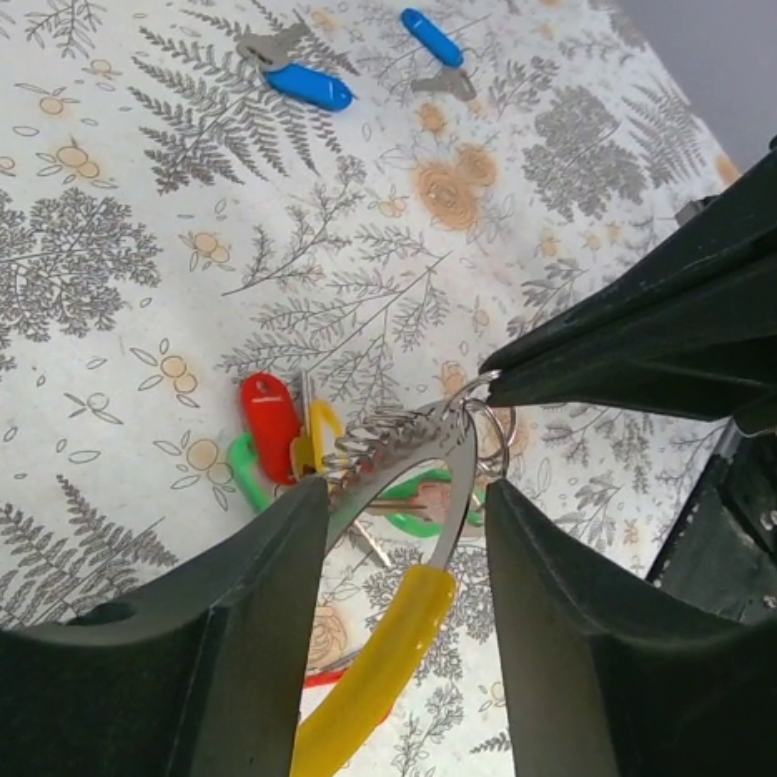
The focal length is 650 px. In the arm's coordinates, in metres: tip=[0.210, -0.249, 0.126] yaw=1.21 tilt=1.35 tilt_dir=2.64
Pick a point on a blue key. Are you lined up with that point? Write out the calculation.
Blue key: at (298, 82)
Spot straight below the gripper: (237, 570)
Offset right in the picture: about -0.003 m
Offset up in the picture: about 0.248 m
Picture right, in the arm's axes = (cos(yaw), sin(yaw)) = (cos(1.21), sin(1.21)) = (0.353, 0.936)
Picture up, in the arm's axes = (-sin(yaw), cos(yaw)) = (-0.936, 0.353)
Move = offset right * picture right + offset up * picture up = -0.003 * (0.353, 0.936) + 0.248 * (-0.936, 0.353) = (-0.233, 0.085) m
Target = tip + move = (0.210, -0.249) + (-0.233, 0.085) = (-0.023, -0.164) m
Distance to move = sqrt((-0.233)^2 + 0.085^2) = 0.248 m
Lined up (within 0.02 m)? 0.248 >= 0.02, so no
